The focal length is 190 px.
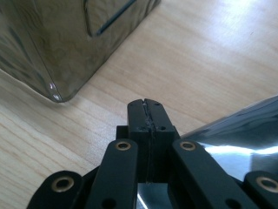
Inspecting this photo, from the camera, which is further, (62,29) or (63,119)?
(63,119)

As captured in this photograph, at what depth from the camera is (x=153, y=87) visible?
0.459ft

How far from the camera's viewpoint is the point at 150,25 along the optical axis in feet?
0.557

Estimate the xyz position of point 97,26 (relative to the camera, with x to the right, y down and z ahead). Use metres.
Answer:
(-0.024, -0.046, 0.109)

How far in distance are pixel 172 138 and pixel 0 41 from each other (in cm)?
9.4

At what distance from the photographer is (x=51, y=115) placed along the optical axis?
0.122 metres

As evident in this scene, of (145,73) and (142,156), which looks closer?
(142,156)

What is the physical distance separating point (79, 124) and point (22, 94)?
4.8cm

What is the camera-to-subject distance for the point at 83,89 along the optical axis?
0.134 metres

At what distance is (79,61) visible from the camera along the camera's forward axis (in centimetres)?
11.0

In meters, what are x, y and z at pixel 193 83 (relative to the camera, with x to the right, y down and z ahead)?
(0.041, -0.016, 0.145)

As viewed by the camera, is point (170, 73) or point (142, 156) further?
point (170, 73)

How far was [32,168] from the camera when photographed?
0.349 feet

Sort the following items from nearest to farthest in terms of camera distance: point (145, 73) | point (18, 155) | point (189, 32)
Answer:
1. point (18, 155)
2. point (145, 73)
3. point (189, 32)

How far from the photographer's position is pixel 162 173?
7.7cm

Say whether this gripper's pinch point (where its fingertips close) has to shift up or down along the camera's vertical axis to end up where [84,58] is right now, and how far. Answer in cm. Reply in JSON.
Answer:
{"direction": "up", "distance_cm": 3.4}

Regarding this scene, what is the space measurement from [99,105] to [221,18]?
144mm

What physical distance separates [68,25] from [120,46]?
2.83 inches

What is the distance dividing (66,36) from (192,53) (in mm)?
105

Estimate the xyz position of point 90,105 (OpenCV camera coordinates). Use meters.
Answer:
(-0.033, 0.001, 0.128)

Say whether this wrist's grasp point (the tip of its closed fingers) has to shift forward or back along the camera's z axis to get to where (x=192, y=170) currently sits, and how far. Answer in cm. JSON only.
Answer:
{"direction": "back", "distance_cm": 5.4}

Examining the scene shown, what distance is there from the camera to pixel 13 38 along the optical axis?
0.079 metres

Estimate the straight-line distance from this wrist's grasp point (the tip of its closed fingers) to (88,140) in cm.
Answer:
3.7

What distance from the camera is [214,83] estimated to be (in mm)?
146

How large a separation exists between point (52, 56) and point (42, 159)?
61 millimetres

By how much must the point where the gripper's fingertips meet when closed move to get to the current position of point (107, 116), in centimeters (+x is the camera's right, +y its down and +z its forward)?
(-2.3, 0.1, 1.3)

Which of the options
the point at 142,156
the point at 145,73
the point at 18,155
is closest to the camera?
the point at 142,156
